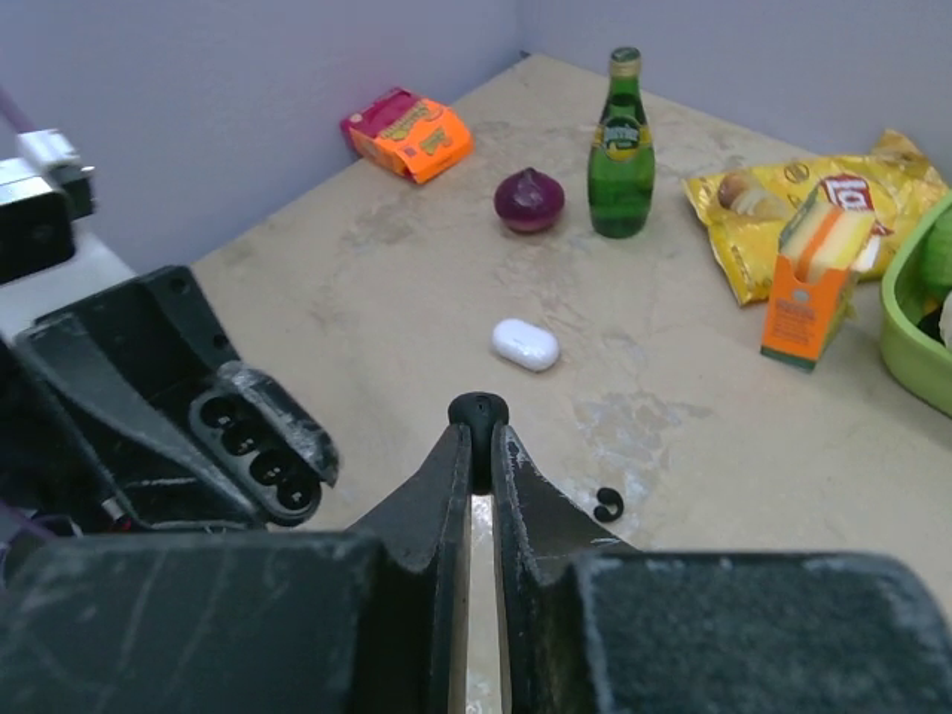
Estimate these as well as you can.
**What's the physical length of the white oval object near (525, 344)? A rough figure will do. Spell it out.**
sixty-six millimetres

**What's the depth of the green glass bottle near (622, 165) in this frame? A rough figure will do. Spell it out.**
five hundred fifty-two millimetres

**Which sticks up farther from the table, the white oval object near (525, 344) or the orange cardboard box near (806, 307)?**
the orange cardboard box

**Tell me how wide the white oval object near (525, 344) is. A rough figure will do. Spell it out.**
thirty-seven millimetres

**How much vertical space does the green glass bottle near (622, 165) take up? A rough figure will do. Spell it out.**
one hundred seventy-nine millimetres

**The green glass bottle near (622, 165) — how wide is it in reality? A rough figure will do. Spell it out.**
fifty-five millimetres

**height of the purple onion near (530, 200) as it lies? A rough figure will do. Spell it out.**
fifty-six millimetres

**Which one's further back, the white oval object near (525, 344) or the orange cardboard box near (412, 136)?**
the orange cardboard box

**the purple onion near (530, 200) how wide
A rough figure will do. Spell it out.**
seventy-three millimetres

